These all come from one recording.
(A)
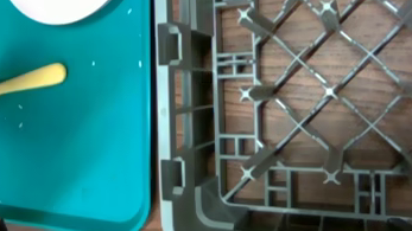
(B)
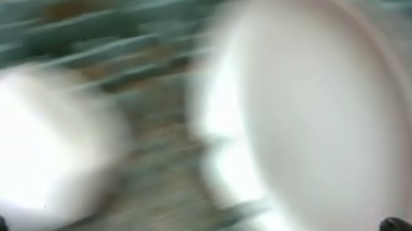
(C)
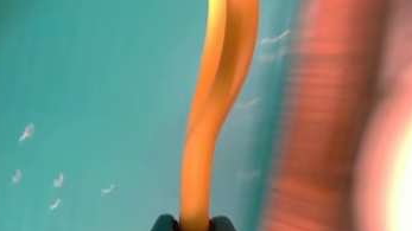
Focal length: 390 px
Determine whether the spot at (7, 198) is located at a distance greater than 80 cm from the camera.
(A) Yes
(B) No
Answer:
B
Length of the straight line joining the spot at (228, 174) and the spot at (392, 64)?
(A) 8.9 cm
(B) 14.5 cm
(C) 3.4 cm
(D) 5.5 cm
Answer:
B
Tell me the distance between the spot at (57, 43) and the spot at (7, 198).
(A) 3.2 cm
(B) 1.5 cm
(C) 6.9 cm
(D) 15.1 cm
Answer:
D
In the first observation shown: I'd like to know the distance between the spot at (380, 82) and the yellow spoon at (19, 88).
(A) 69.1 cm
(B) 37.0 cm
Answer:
B
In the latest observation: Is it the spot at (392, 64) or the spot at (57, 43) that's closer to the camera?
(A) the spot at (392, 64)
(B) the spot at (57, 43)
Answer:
A
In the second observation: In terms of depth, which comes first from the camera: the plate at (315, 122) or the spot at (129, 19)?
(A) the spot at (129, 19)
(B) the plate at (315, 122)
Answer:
B
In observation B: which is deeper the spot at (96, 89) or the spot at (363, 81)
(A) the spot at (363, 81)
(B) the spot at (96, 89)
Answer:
B
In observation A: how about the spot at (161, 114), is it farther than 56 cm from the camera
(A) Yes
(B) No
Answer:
B
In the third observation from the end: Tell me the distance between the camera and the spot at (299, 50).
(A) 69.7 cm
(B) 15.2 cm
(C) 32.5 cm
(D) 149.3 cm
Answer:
C
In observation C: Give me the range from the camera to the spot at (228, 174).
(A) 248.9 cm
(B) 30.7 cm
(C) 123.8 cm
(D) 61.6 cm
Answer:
B
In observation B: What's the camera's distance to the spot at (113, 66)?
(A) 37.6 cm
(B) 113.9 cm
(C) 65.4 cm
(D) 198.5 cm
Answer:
A
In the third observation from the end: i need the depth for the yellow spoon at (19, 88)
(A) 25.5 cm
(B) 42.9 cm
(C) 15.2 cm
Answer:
B
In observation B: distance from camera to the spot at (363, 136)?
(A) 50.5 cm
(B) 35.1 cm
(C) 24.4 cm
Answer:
C
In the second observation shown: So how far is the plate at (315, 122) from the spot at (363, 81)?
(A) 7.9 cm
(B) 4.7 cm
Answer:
B
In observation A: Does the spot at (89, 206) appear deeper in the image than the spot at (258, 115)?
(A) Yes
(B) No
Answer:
A
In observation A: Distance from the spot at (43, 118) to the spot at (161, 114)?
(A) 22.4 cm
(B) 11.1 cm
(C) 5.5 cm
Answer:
A
